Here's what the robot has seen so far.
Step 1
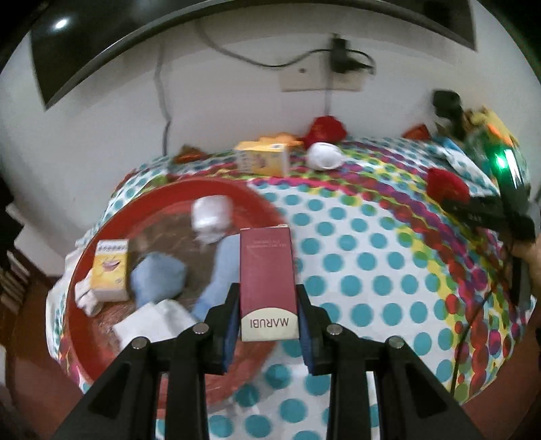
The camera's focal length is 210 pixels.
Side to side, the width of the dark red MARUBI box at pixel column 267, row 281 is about 27 mm.
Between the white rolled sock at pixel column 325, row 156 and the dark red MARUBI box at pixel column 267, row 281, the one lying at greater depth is the white rolled sock.
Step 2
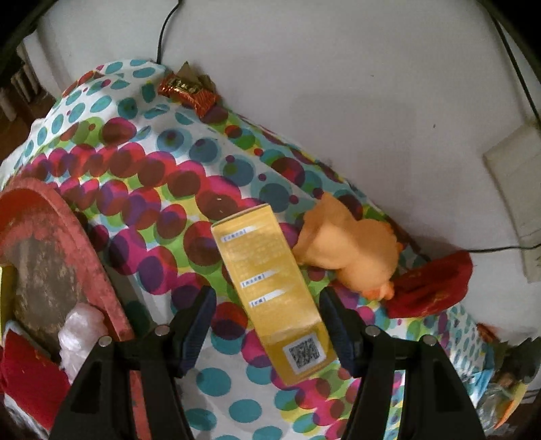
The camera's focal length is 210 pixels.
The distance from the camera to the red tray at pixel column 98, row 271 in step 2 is 82 mm.
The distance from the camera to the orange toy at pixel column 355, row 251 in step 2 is 110 mm.
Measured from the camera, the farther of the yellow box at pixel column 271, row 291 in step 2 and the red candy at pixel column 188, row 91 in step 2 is the red candy.
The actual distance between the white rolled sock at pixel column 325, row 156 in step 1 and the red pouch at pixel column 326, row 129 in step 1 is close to 94 mm.
